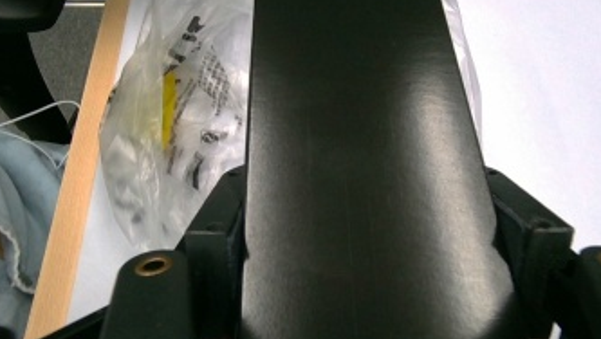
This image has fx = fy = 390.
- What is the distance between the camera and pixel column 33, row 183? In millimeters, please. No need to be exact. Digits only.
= 370
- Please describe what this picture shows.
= The picture shows a large, plain black rectangular object between the dark jaws of a gripper, above a white table with a wooden edge, with a crumpled transparent bag behind it.
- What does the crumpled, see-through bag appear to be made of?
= It appears to be made of thin, clear plastic.
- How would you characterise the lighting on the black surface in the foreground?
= Light reflects off the black surface, producing a soft, pale sheen towards its lower right side.
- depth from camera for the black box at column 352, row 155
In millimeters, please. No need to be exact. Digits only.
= 89
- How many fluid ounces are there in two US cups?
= There are 16 US fluid ounces in two US cups.
